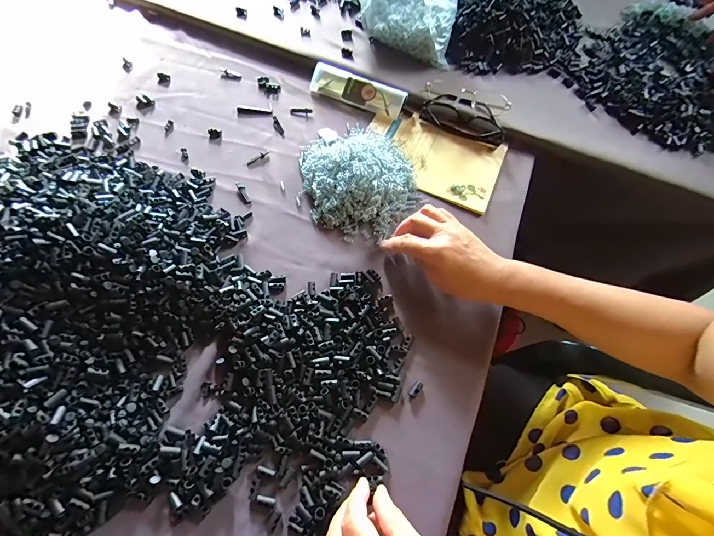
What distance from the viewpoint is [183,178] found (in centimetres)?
48.4

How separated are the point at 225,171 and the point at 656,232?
0.691m

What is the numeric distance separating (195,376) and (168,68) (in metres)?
0.513

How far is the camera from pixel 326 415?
0.364 m

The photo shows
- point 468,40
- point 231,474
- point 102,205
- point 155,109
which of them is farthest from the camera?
point 468,40

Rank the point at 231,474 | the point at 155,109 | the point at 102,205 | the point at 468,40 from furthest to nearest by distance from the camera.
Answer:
the point at 468,40, the point at 155,109, the point at 102,205, the point at 231,474

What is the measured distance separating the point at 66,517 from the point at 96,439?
0.219ft

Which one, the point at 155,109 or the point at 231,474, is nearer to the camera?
the point at 231,474

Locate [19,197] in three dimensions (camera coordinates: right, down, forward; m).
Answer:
(-0.380, -0.080, 0.392)

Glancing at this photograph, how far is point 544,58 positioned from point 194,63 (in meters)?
0.606

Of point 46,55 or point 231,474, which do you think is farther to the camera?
point 46,55

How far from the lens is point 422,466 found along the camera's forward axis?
14.20 inches

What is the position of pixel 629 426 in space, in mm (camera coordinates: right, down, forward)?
(321, 186, 410)

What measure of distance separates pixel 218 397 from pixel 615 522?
1.185 feet

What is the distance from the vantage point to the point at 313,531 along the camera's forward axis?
0.328 meters

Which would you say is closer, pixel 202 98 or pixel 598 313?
pixel 598 313

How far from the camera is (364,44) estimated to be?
61.1cm

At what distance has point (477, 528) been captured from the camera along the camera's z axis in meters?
0.377

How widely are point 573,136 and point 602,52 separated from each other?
0.232 metres

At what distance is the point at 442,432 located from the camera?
37.7cm

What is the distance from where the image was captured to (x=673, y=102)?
55.5cm

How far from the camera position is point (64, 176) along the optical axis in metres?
0.433

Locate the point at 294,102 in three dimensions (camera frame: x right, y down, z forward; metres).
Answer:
(-0.102, -0.268, 0.565)
